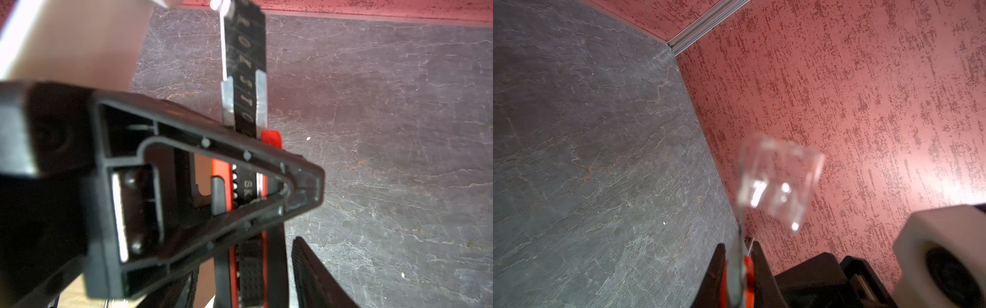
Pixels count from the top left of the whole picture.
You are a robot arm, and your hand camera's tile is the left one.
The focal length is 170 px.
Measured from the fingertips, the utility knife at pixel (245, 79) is 0.082 m away.
